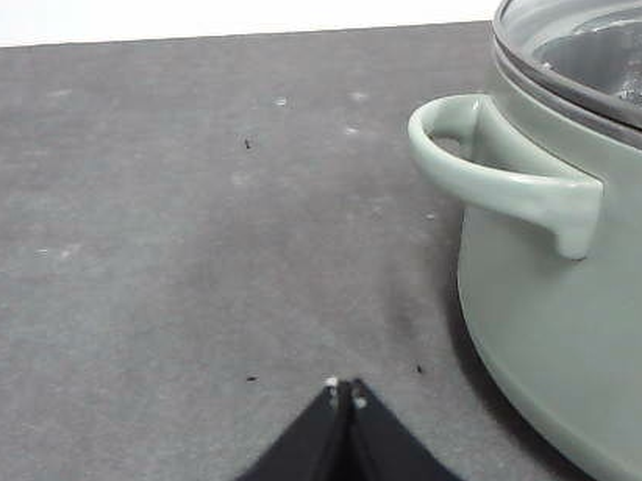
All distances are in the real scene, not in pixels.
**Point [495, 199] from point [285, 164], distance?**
29.5 centimetres.

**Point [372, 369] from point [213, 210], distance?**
16.9 centimetres.

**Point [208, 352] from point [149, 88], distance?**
35.6 centimetres.

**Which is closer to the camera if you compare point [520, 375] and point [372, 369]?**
Point [520, 375].

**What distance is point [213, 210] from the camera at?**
43.0 centimetres.

